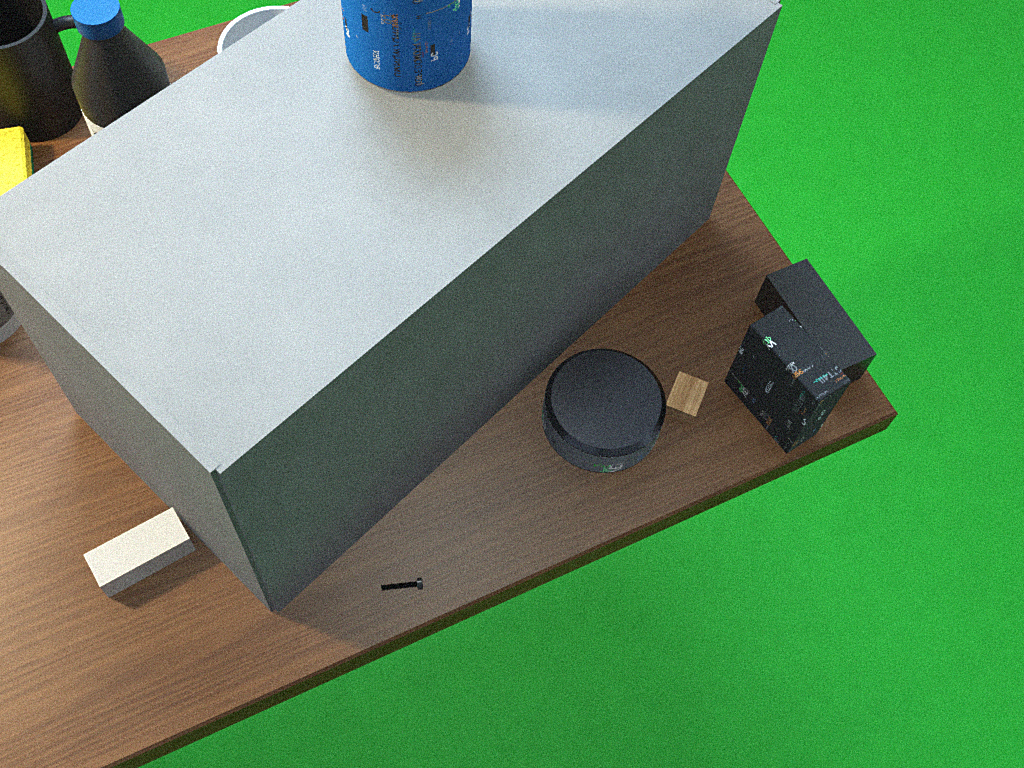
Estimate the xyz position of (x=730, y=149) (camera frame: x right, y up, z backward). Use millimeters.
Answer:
(160, 171, -828)

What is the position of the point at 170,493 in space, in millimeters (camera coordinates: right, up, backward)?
(-213, -68, -708)

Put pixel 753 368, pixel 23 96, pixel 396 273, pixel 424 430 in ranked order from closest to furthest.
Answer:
pixel 396 273 < pixel 424 430 < pixel 753 368 < pixel 23 96

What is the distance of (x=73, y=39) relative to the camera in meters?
2.12

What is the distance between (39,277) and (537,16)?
330mm

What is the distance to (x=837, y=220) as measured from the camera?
2014 millimetres

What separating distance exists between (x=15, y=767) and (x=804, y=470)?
1334 mm

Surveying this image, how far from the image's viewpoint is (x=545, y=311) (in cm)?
74.9

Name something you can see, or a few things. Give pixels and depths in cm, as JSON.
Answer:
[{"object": "block", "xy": [817, 315], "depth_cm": 82.5}, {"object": "can", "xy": [603, 410], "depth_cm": 78.0}]

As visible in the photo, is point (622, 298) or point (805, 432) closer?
point (805, 432)

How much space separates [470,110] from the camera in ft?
2.15

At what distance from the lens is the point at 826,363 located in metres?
0.75

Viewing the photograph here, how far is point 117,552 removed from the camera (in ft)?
2.38

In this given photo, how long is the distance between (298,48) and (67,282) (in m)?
0.20

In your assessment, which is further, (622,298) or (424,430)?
(622,298)

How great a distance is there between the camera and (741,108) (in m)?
0.79

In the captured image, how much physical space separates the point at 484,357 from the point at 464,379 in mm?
19

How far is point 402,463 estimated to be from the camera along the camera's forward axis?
73.0 cm
